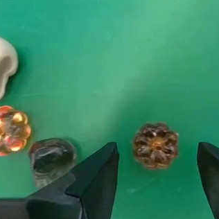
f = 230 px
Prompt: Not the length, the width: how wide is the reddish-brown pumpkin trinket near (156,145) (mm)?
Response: 22

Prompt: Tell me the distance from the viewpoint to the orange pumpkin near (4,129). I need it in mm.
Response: 103

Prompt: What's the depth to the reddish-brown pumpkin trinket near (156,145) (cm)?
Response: 10.7

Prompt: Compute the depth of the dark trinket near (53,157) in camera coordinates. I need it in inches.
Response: 4.0

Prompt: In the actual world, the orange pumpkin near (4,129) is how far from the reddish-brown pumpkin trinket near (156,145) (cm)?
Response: 7.1

